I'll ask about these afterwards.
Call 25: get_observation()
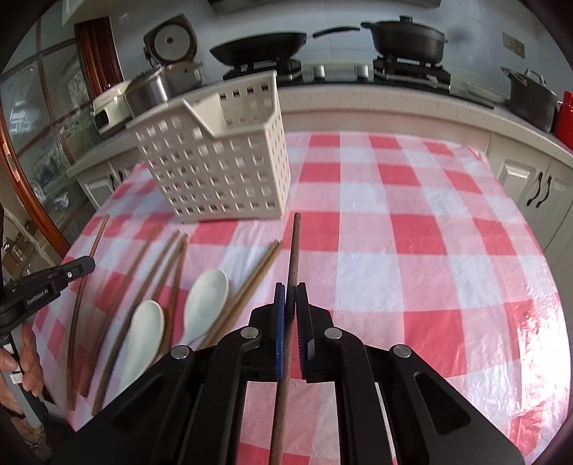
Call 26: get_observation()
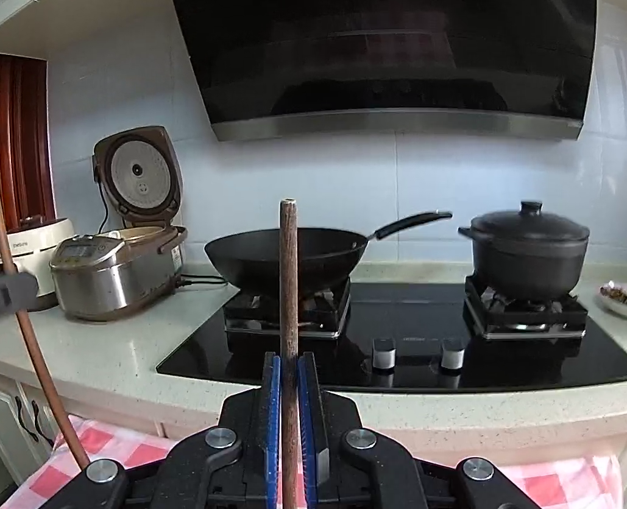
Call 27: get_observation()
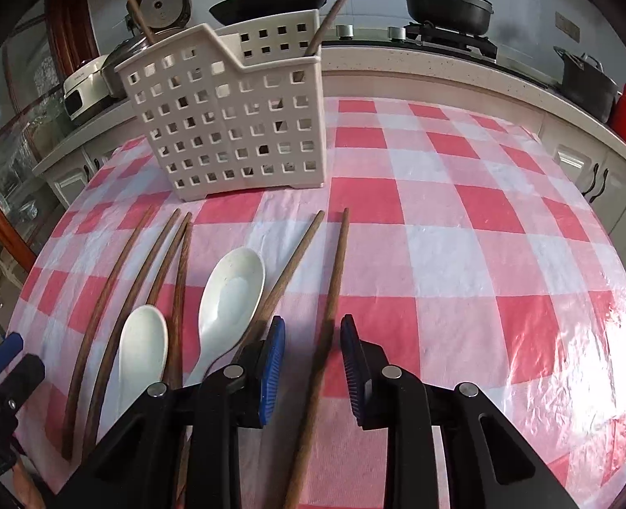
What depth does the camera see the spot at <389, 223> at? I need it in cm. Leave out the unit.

17.5

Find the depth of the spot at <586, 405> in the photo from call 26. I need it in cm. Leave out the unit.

37.9

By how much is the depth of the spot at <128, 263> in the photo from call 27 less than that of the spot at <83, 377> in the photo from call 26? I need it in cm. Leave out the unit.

33.5

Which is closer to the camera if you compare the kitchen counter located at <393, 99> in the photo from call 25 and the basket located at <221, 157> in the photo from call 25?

basket

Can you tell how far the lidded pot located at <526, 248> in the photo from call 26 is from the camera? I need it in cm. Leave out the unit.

53.6

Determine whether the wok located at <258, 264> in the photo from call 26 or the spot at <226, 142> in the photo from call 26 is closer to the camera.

wok located at <258, 264> in the photo from call 26

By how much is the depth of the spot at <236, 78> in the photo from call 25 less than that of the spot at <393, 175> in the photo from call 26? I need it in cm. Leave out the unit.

39.6

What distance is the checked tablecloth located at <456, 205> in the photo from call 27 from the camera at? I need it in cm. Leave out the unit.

18.3

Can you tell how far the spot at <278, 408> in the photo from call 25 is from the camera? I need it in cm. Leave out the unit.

9.2

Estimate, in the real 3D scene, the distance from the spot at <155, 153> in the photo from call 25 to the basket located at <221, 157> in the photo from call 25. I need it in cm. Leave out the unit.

7.8

